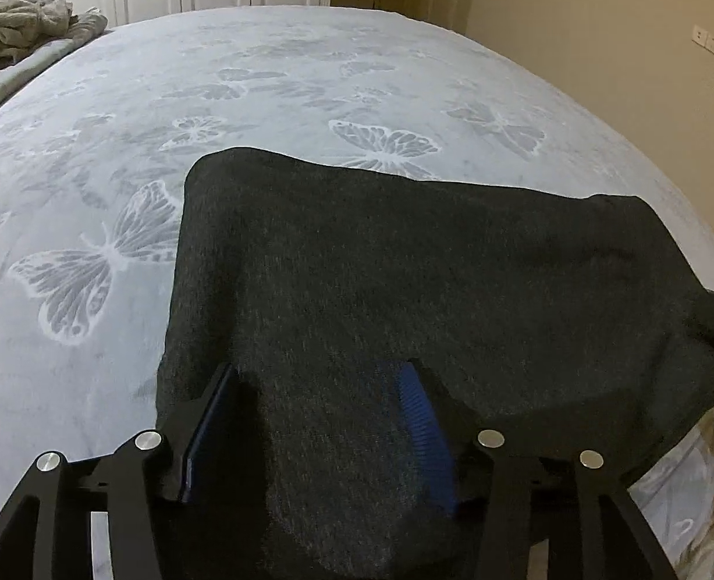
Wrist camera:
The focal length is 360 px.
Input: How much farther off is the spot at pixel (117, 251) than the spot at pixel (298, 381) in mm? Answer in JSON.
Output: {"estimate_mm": 58}
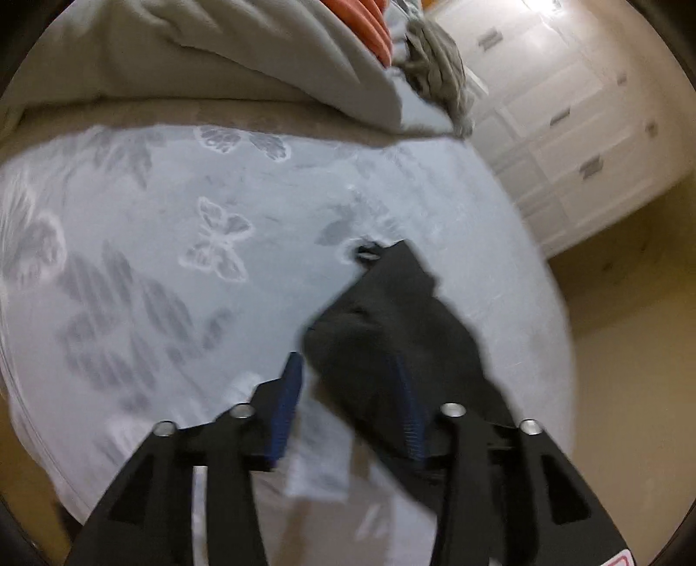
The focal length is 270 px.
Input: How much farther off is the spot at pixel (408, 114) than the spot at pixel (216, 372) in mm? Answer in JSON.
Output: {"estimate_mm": 367}
